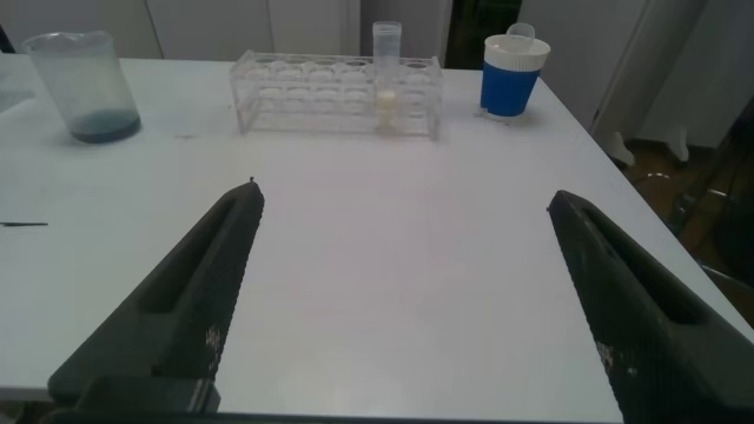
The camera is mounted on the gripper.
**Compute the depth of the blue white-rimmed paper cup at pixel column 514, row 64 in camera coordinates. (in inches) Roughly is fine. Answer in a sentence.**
The blue white-rimmed paper cup at pixel column 514, row 64 has a depth from the camera of 18 in.

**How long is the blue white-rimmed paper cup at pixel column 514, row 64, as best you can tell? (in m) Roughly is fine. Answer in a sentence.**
Taking its longest dimension, the blue white-rimmed paper cup at pixel column 514, row 64 measures about 0.10 m.

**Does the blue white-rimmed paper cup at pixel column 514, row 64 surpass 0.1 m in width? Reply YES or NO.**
NO.

